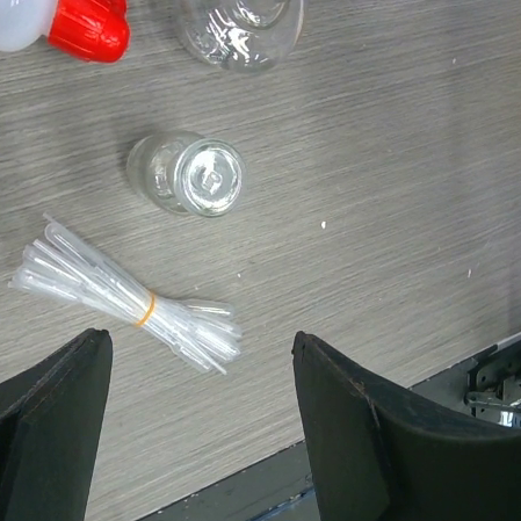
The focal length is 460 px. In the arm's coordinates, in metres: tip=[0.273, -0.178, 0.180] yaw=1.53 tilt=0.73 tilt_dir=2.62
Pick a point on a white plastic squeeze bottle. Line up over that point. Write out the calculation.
White plastic squeeze bottle: pixel (89, 29)
Spot straight below the gripper: (108, 254)
Gap right in the image: about -0.010 m
Gap up in the image: about 0.120 m
Image right, in the arm's axes = (cos(yaw), sin(yaw)) = (cos(1.53), sin(1.53)) = (0.041, 0.999)
Image up, in the arm's axes = (-sin(yaw), cos(yaw)) = (-0.999, 0.041)
Move = gap right * image right + gap up * image up = -0.010 * (0.041, 0.999) + 0.120 * (-0.999, 0.041) = (-0.120, -0.005) m
New position = tip + move = (0.273, -0.178) + (-0.120, -0.005) = (0.153, -0.183) m
Length of the move = sqrt((-0.120)^2 + (-0.005)^2) = 0.120 m
Lined up before the move (within 0.02 m)? 0.120 >= 0.02, so no
